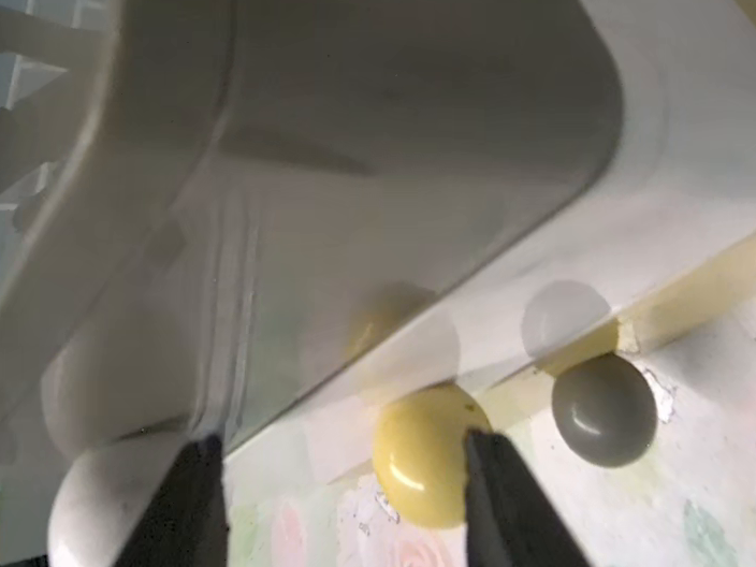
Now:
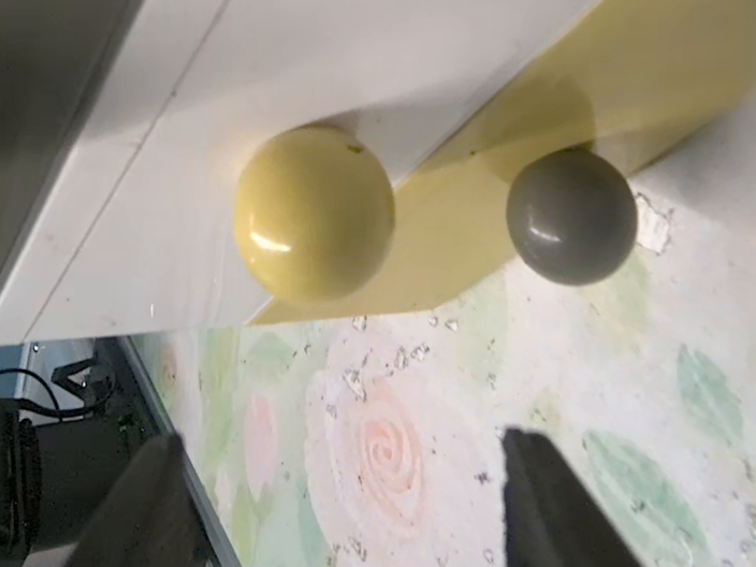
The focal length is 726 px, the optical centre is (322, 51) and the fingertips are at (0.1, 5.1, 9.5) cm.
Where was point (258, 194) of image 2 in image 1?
[397, 443]
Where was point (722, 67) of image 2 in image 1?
[720, 300]
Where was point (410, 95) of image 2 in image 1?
[501, 360]
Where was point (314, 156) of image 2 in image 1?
[442, 418]
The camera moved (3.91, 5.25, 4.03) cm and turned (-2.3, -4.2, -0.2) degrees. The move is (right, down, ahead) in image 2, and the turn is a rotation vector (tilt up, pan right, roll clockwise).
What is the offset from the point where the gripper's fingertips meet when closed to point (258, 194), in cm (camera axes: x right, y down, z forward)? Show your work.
Match in image 1: (397, 443)
Lens distortion: small, but non-square pixels can throw off triangulation
Depth by eye ~ 12.2 cm
Right of the camera = (x - centre x) * depth / focal length = (258 - 322) * 12.2 / 726 = -1.1 cm
Down from the camera = (y - centre y) * depth / focal length = (194 - 51) * 12.2 / 726 = 2.4 cm
Offset = (right, down, depth) - fingertips = (-1.1, 2.4, 12.2) - (0.1, 5.1, 9.5) = (-1.2, -2.7, 2.7) cm
Would the fingertips close on that exact spot? no
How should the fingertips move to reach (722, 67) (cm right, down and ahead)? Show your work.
Match in image 1: (720, 300)
Lens distortion: small, but non-square pixels can throw off triangulation
Depth by eye ~ 15.1 cm
Right of the camera = (x - centre x) * depth / focal length = (722 - 322) * 15.1 / 726 = 8.3 cm
Down from the camera = (y - centre y) * depth / focal length = (67 - 51) * 15.1 / 726 = 0.3 cm
Offset = (right, down, depth) - fingertips = (8.3, 0.3, 15.1) - (0.1, 5.1, 9.5) = (8.2, -4.8, 5.6) cm
Would the fingertips close on that exact spot? no
